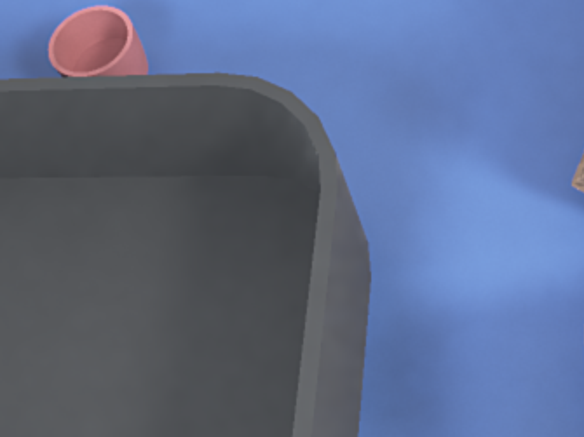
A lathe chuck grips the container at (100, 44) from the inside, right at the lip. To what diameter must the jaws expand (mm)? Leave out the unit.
27
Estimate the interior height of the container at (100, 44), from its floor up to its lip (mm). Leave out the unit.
15
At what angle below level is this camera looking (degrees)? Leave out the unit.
60
